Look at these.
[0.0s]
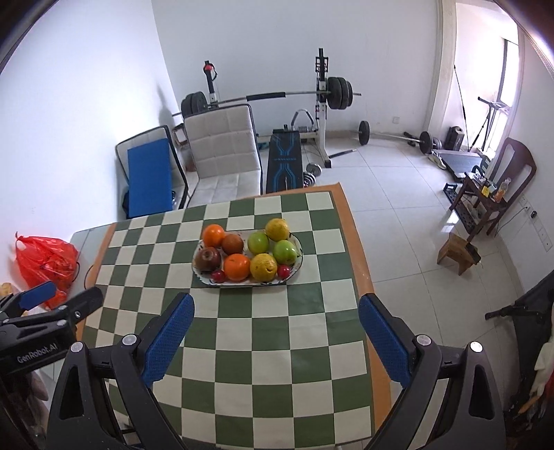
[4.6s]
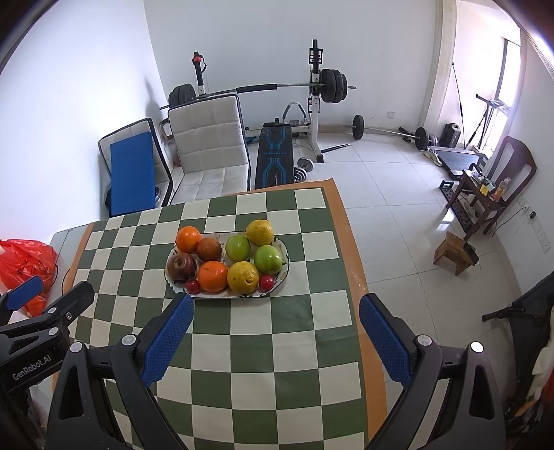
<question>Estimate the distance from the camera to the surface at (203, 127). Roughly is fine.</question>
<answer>around 97 cm</answer>
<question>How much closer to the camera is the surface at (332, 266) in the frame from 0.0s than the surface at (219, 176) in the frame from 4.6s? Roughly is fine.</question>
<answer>62 cm</answer>
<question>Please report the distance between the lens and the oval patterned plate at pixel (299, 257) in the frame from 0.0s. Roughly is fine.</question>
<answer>around 48 cm</answer>
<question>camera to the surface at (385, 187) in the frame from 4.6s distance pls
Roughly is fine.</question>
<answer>around 160 cm</answer>
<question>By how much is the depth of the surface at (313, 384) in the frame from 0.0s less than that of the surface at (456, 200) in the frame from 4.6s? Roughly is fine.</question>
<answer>110 cm</answer>
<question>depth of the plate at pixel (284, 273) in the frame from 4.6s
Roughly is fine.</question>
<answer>around 41 cm</answer>
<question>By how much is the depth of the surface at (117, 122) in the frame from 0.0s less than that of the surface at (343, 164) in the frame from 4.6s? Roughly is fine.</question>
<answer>83 cm</answer>
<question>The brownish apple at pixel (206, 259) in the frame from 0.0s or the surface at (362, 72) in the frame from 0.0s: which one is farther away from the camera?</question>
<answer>the surface at (362, 72) in the frame from 0.0s</answer>
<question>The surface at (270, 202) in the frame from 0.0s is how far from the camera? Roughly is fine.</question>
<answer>around 64 cm</answer>
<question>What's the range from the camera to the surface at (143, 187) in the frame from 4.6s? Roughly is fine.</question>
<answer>around 94 cm</answer>
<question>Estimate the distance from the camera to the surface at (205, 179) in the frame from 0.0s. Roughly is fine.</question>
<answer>around 124 cm</answer>
